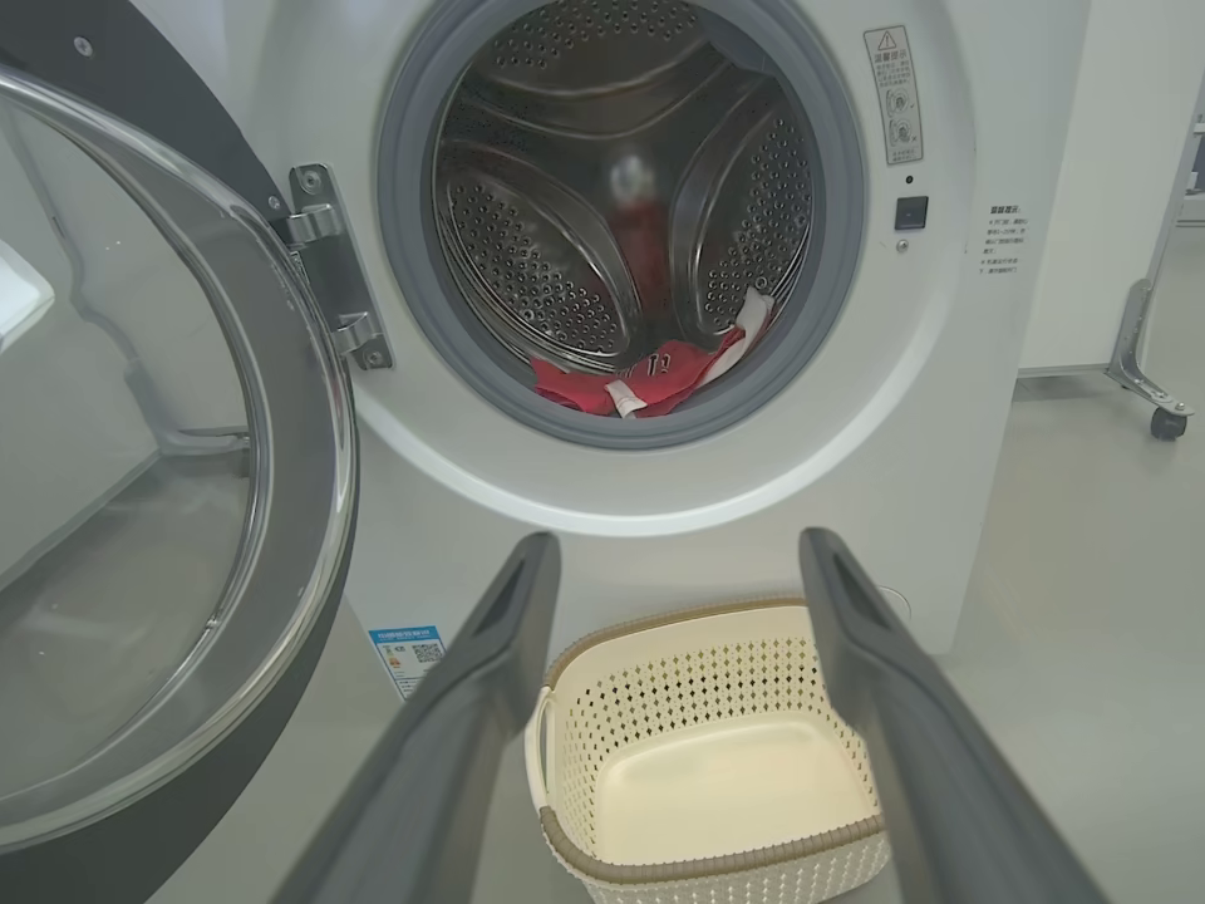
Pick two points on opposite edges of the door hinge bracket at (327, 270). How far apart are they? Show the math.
Physical size ~ 12.5 cm
Edges: (293, 169), (360, 366)
Apparent size = sqrt((360 - 293)**2 + (366 - 169)**2) = 208 px
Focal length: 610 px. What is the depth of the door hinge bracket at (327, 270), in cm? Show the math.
Distance from the camera = focal length * physical size / apparent size = 610 * 12.5 / 208 = 36.7 cm
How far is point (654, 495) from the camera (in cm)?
46.4
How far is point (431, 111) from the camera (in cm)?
35.0
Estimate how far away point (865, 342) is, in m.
0.400
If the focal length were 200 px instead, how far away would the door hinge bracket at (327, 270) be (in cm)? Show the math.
Distance from the camera = focal length * physical size / apparent size = 200 * 12.5 / 208 = 12.0 cm
